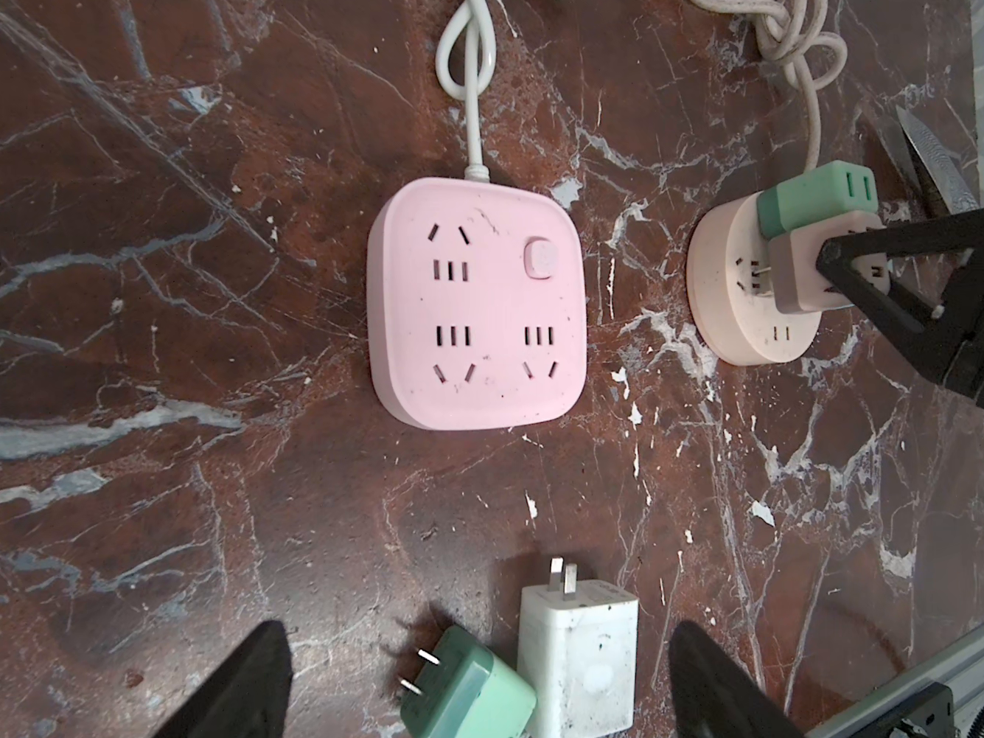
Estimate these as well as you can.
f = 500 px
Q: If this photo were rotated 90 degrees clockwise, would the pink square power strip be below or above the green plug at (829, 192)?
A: above
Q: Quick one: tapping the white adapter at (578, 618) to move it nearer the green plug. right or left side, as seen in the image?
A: left
